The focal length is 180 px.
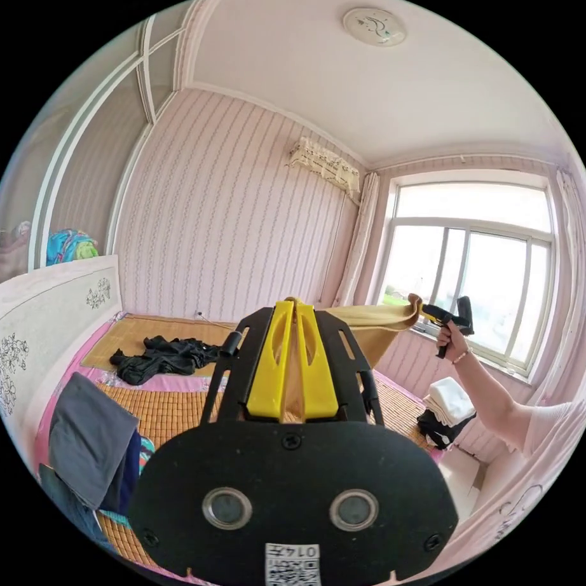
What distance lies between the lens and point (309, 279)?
94.36 inches

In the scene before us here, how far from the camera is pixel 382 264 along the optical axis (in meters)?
2.583

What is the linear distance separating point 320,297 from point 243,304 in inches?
43.40

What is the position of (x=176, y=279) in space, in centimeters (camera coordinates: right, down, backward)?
(-119.2, -15.0, -161.5)

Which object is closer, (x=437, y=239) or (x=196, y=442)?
(x=196, y=442)

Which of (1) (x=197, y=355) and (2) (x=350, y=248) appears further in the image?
(2) (x=350, y=248)

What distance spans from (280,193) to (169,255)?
1.375 metres

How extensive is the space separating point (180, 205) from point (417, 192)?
3.101 meters

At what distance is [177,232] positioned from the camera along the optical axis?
1505mm

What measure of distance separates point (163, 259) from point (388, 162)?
330.1 centimetres

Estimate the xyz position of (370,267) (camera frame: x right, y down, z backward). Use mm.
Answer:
(1163, -397, -2549)

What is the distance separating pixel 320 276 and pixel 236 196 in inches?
58.30

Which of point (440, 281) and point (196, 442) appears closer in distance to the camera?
point (196, 442)

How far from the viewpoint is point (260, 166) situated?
1699mm

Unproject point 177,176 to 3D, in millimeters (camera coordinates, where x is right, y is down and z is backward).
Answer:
(-1138, -1149, -1332)

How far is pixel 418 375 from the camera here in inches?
58.49

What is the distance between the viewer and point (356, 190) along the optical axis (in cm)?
232.5

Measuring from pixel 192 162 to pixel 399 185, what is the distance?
9.601 feet

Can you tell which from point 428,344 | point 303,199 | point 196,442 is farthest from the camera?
point 303,199

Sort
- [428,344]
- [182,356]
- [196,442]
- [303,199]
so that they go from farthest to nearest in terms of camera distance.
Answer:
1. [303,199]
2. [428,344]
3. [182,356]
4. [196,442]

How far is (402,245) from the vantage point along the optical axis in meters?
2.319

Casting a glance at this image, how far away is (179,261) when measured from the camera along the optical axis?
1.592 metres

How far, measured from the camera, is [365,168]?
2.426 metres
